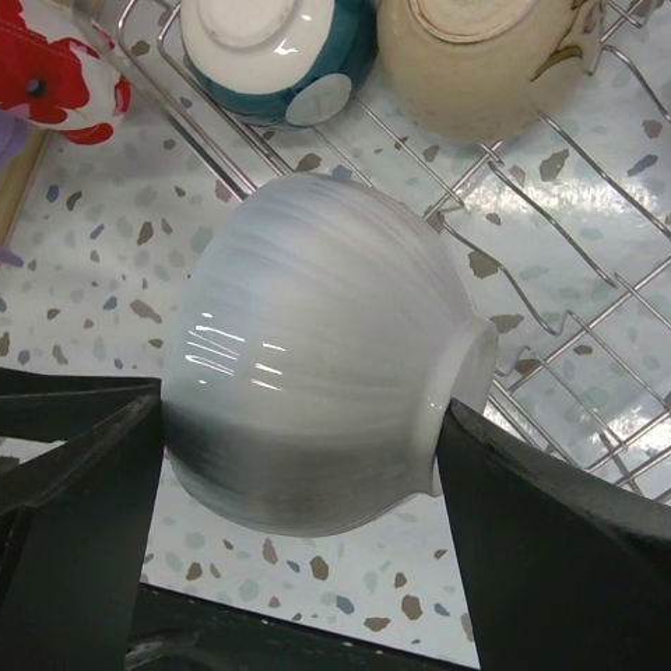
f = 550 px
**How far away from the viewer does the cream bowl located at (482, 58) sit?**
approximately 24.6 centimetres

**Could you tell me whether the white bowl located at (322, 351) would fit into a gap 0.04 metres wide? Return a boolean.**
false

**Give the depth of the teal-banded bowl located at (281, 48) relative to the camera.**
approximately 28.0 centimetres

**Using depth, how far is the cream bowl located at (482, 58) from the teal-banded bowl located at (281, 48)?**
approximately 10.1 centimetres

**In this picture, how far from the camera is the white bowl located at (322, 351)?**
approximately 12.9 centimetres

